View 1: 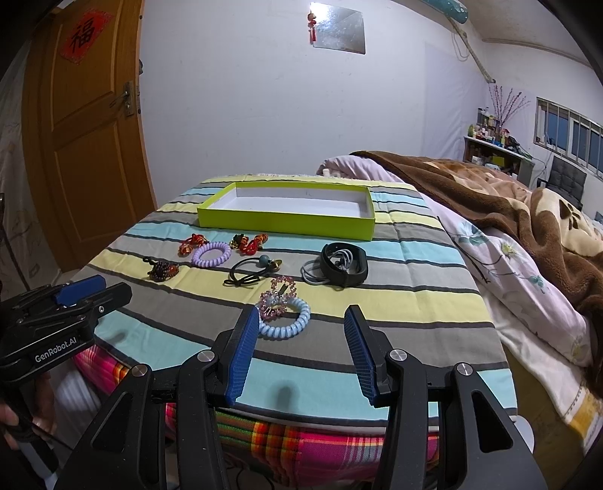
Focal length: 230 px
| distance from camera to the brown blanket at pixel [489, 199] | 54 cm. |
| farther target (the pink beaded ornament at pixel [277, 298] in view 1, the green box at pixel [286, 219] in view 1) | The green box. |
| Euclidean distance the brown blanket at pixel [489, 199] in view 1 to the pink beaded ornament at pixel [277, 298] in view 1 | 73 cm. |
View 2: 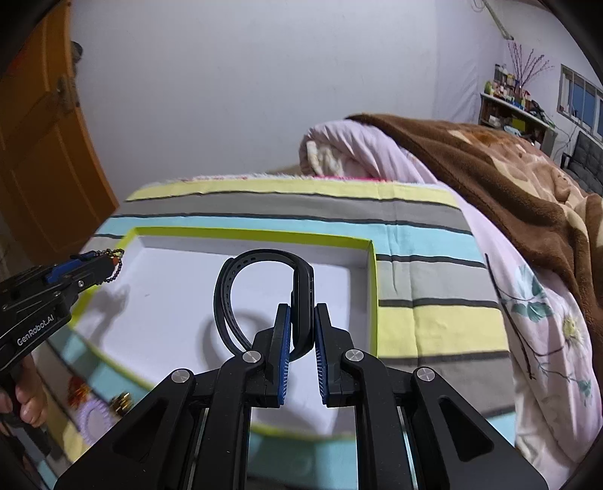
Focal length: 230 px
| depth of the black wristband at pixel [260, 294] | 20 cm. |
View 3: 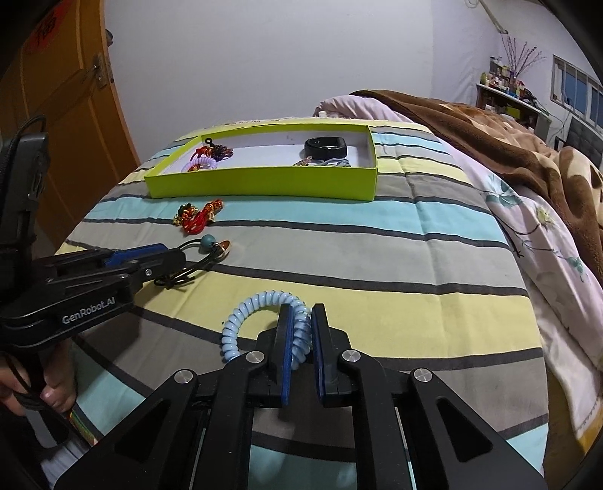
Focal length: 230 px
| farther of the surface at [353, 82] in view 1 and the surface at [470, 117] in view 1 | The surface at [470, 117] in view 1. |
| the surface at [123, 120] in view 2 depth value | 78 cm. |
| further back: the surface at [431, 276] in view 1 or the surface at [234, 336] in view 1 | The surface at [431, 276] in view 1. |
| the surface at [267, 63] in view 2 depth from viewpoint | 85 cm. |
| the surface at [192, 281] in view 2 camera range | 21 cm. |
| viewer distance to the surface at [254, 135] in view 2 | 111 cm. |
